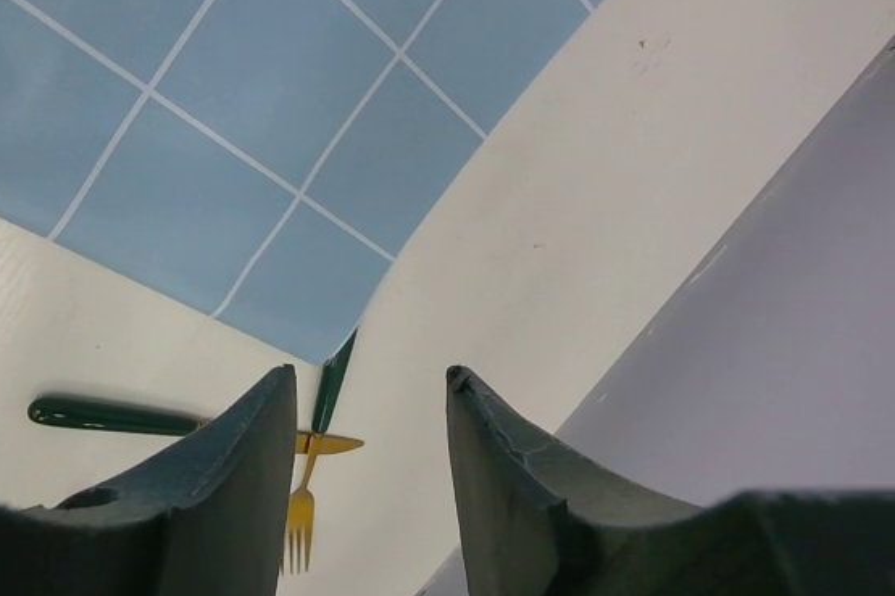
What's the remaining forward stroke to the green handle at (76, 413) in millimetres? approximately 71 mm
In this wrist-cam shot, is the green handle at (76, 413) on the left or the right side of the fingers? left
